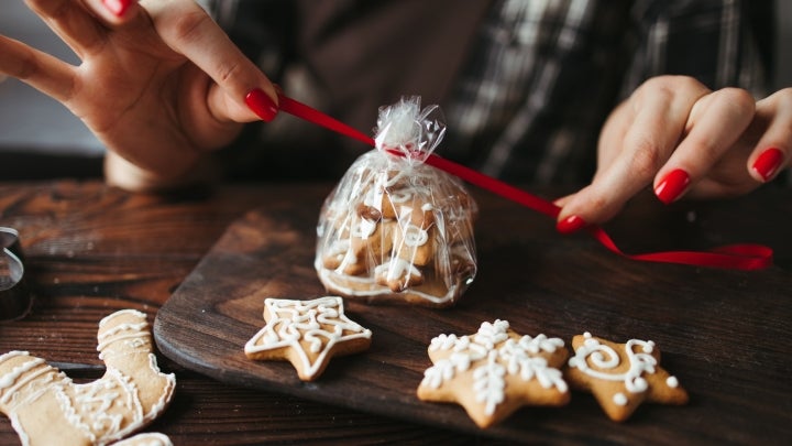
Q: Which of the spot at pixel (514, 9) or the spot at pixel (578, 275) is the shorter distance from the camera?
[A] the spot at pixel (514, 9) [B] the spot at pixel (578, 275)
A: [B]
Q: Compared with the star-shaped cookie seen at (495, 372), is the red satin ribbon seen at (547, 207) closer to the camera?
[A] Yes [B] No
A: [B]
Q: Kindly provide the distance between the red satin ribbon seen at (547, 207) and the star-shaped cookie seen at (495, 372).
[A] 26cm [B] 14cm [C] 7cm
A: [B]
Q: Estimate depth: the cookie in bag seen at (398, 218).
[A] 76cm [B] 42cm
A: [B]
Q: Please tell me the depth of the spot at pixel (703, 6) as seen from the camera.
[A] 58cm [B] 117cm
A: [A]
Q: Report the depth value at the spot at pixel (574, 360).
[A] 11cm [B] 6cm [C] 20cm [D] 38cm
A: [D]
